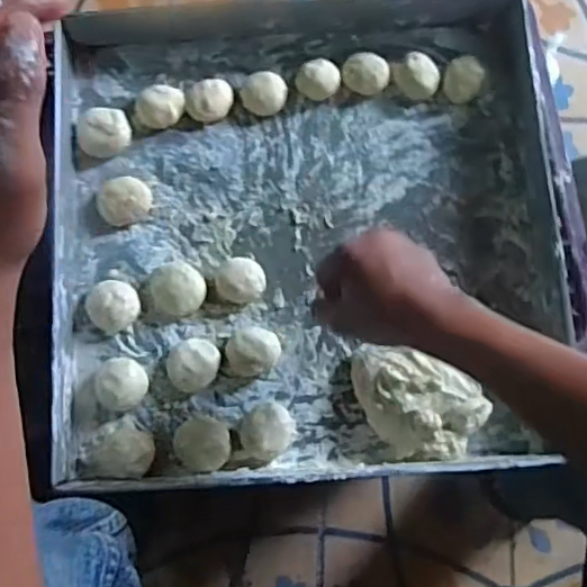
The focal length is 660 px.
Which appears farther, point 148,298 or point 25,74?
point 148,298

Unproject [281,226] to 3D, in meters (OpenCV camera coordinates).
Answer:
(-0.012, -0.066, 0.651)

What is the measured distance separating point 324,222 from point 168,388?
0.723 ft

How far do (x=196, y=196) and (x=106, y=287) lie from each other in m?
0.13

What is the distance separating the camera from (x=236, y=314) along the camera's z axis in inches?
25.00

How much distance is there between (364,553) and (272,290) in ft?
1.41

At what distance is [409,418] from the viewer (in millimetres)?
586

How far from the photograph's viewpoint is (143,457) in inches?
22.87

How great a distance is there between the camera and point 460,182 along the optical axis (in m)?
0.66

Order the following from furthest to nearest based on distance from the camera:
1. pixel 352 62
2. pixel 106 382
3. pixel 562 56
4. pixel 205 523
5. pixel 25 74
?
pixel 562 56, pixel 205 523, pixel 352 62, pixel 106 382, pixel 25 74

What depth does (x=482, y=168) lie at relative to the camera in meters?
0.66

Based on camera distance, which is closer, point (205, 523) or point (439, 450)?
point (439, 450)

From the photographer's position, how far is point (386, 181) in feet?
2.15

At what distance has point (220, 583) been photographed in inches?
33.85

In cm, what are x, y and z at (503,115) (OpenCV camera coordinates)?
(21.1, -18.0, 66.5)

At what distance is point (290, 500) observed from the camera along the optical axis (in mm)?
879

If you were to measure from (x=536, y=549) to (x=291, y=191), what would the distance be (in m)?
0.57

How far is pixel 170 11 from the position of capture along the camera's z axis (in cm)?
65.8

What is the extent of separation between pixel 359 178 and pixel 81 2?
0.59 metres

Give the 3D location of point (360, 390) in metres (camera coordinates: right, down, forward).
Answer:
(0.061, 0.089, 0.613)

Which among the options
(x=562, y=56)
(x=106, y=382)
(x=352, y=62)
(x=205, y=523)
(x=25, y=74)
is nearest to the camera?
(x=25, y=74)

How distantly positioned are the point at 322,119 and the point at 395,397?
0.29 metres

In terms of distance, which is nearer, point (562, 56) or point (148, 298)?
point (148, 298)
